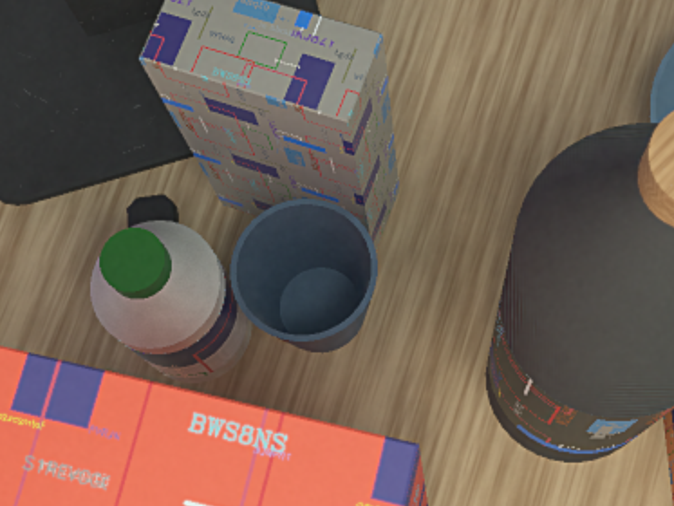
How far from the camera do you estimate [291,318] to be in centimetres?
59.5

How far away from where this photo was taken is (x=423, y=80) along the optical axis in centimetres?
63.4

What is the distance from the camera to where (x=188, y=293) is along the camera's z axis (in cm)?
49.9

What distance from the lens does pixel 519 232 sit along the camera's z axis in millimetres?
357

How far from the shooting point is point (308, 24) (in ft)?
1.47

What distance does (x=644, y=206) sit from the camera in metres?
0.30

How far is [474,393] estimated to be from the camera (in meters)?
0.58

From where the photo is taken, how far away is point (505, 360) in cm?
45.4
